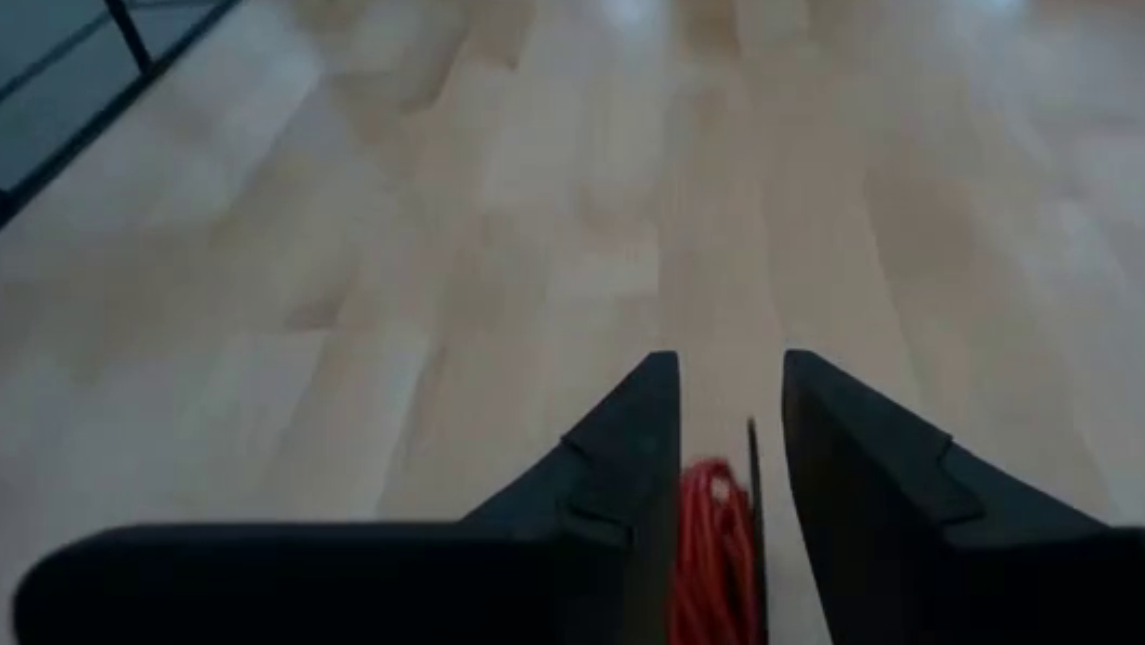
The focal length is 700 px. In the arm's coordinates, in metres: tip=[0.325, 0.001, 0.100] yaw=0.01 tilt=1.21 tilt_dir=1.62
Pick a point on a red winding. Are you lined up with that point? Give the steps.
Red winding: pixel (713, 527)
Going straight down, the gripper lands at: (744, 630)
Error right in the image ≈ -0.007 m
Error up in the image ≈ 0.026 m
Image right, in the arm's axes = (cos(yaw), sin(yaw)) = (cos(0.01), sin(0.01)) = (1.000, 0.010)
Image up, in the arm's axes = (-sin(yaw), cos(yaw)) = (-0.010, 1.000)
Move = error right * image right + error up * image up = -0.007 * (1.000, 0.010) + 0.026 * (-0.010, 1.000) = (-0.007, 0.026) m
Target = tip + move = (0.325, 0.001) + (-0.007, 0.026) = (0.318, 0.027) m
Distance to move = sqrt((-0.007)^2 + 0.026^2) = 0.027 m
Lined up (within 0.02 m)? 0.027 >= 0.02, so no
